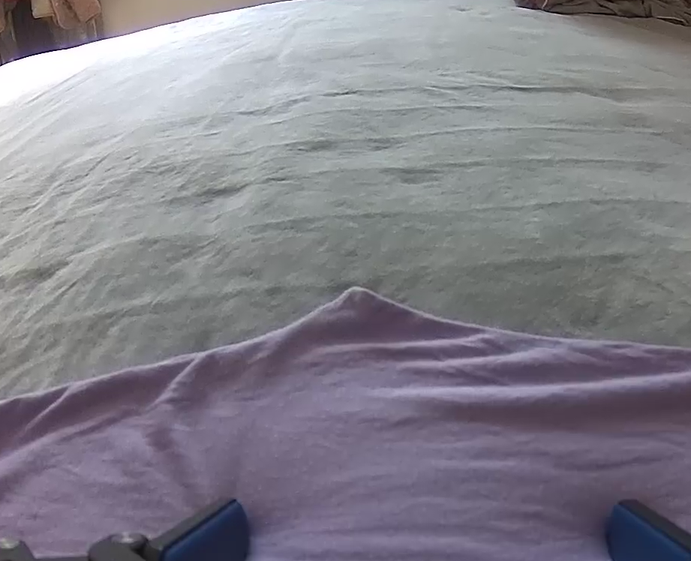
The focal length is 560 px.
How far away does pixel (232, 231) sit from the point where this was shot, in m? Roughly is fine.
roughly 0.29 m
Could you estimate how far pixel (145, 166) is from the camera, in m? Roughly is fine.
roughly 0.39 m
Of pixel (481, 538) and pixel (531, 200), which sits deeper in the scene?
pixel (531, 200)
